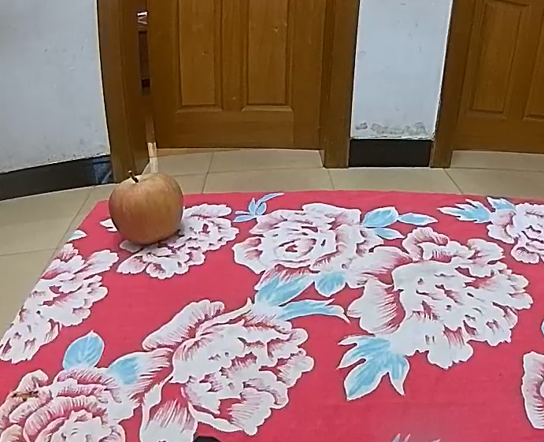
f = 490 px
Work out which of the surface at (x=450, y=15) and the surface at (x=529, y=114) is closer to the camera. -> the surface at (x=450, y=15)
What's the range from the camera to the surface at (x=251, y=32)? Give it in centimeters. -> 198 cm
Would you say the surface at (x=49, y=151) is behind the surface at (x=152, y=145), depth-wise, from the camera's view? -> no
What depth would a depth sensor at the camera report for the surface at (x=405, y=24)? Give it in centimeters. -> 172 cm
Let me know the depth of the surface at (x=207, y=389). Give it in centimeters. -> 29 cm
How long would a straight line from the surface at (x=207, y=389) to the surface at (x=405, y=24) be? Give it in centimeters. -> 175 cm
